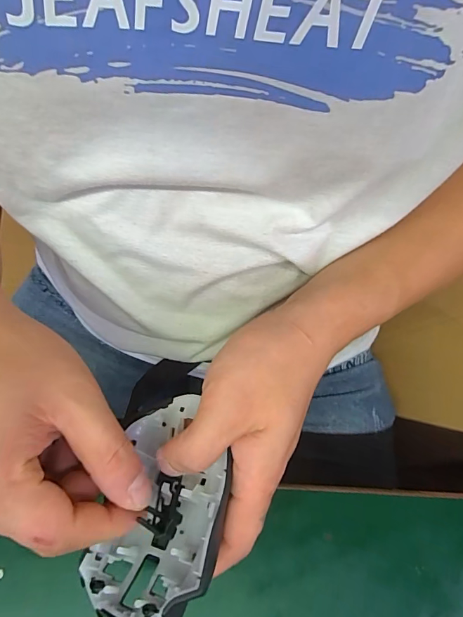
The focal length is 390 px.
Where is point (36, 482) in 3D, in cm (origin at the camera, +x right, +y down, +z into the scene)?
(-8.4, 7.5, 16.7)

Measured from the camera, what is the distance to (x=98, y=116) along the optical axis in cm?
19.9

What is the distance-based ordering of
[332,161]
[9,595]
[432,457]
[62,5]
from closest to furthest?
[62,5] → [332,161] → [9,595] → [432,457]

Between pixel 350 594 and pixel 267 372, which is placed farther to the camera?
pixel 350 594

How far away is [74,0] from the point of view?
163mm

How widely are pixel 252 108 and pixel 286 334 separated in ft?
0.373

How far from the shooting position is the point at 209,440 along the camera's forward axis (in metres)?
0.200

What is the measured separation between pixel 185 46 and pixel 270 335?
0.141 metres

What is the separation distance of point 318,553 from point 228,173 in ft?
0.775

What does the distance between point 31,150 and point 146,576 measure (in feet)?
0.793

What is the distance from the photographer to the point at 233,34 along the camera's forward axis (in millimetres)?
166

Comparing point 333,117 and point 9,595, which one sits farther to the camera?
point 9,595

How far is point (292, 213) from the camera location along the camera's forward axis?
0.242 m

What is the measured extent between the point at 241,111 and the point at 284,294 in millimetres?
134

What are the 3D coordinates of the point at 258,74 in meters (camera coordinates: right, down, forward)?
(0.012, -0.103, 0.175)

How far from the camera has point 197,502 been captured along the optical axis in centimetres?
23.1

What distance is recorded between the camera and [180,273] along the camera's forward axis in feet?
0.861

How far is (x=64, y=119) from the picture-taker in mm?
200

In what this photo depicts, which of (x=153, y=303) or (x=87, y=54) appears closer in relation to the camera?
(x=87, y=54)

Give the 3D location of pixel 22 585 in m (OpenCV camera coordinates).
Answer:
(-0.127, 0.167, 0.233)

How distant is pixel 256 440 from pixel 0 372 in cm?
12.7

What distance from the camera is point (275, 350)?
0.686ft

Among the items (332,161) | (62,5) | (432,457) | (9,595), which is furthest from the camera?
(432,457)
